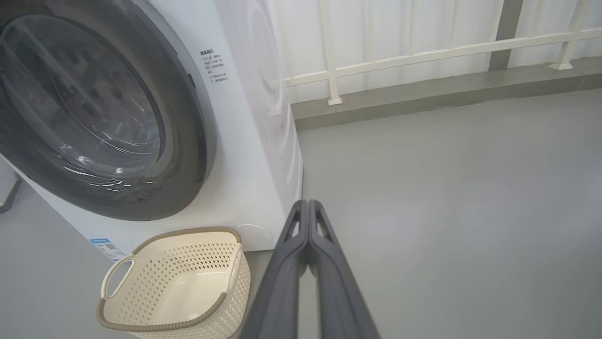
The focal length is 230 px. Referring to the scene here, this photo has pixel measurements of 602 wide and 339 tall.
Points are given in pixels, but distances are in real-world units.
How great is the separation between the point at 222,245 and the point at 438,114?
1197 mm

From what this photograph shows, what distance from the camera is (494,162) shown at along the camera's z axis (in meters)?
0.786

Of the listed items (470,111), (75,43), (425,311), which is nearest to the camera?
(75,43)

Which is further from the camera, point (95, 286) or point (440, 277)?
point (95, 286)

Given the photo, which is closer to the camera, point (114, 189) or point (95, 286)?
point (114, 189)

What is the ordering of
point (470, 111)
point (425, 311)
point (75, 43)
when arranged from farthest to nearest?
point (470, 111) → point (425, 311) → point (75, 43)

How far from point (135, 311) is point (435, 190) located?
0.909 m

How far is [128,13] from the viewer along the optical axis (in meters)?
0.294

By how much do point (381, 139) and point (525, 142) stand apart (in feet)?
1.755

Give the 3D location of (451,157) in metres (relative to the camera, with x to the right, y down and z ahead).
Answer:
(0.580, -0.113, 0.866)

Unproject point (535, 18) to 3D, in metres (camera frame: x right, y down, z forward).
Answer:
(1.150, -0.813, 1.026)

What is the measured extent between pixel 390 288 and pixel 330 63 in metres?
1.181

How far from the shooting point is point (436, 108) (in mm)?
1197

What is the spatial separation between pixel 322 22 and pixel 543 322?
4.530ft

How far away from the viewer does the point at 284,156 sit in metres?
0.641

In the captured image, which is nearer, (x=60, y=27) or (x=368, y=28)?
(x=60, y=27)

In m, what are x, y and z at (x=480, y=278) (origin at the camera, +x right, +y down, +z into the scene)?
(0.398, 0.201, 0.490)

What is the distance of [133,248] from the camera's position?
0.680 meters

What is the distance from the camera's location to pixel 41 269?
2.620ft

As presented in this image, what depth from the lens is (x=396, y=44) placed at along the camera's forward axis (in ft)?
3.952

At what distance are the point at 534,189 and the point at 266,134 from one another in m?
0.793

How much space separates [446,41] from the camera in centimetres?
116.4

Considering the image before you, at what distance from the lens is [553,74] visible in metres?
1.089
